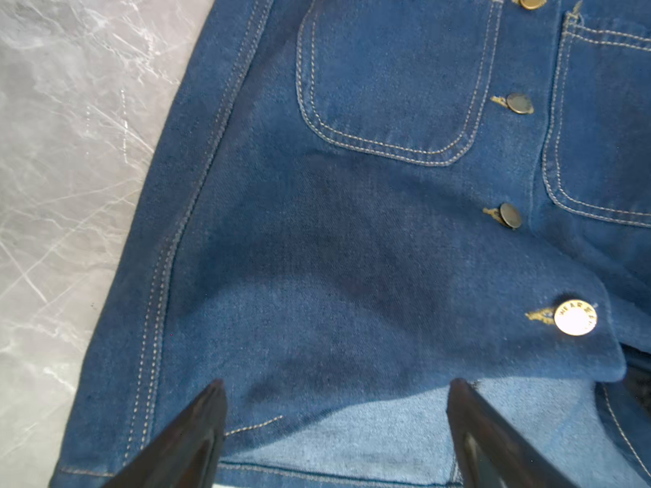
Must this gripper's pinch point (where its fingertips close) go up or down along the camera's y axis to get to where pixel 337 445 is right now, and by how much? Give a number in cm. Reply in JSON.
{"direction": "down", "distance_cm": 7.2}

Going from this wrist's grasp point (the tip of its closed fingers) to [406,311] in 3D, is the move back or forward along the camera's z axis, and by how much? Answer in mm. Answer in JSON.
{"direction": "forward", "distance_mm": 51}

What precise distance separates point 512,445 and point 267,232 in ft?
0.45

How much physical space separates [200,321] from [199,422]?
3.59 inches

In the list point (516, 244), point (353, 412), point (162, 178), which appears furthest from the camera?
point (353, 412)

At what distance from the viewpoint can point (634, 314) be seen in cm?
12.9

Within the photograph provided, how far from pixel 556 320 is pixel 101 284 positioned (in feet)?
0.81

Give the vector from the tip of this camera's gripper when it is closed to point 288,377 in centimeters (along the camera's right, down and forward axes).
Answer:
(-2.6, 2.5, 7.1)

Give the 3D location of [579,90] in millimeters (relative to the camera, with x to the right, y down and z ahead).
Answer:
(177, -100, 179)

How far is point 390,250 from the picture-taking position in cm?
15.1

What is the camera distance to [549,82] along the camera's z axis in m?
0.18

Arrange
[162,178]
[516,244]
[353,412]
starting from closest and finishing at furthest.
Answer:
[516,244], [162,178], [353,412]

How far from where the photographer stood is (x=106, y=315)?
0.15m

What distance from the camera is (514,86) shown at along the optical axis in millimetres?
174

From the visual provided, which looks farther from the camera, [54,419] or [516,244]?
[54,419]

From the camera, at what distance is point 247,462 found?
17.4 cm

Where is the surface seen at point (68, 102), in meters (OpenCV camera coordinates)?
(-0.149, -0.078, 0.166)

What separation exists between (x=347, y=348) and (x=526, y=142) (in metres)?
0.17

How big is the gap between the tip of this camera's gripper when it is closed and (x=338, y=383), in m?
0.07

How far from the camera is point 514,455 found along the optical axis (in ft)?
0.20

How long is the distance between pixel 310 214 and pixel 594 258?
192mm

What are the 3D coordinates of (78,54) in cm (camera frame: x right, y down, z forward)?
(-14.4, -10.4, 16.6)

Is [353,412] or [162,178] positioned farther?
[353,412]

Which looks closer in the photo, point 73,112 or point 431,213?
point 431,213

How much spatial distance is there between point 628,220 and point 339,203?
0.20 metres

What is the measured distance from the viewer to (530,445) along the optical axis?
64 millimetres

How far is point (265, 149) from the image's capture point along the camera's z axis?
158mm
